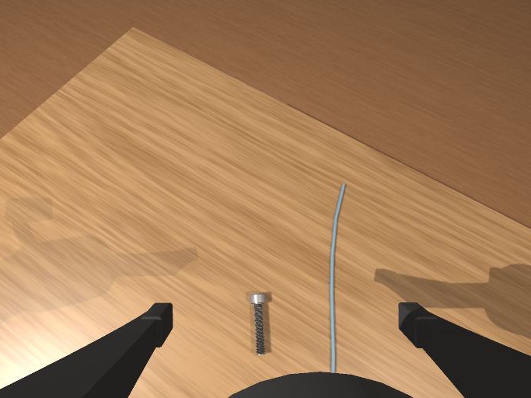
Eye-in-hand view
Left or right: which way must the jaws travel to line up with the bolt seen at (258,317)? left
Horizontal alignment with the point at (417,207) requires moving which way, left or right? right
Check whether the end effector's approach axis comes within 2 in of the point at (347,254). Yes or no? no
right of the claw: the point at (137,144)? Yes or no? no
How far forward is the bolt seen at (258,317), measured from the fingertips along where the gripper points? 23 cm
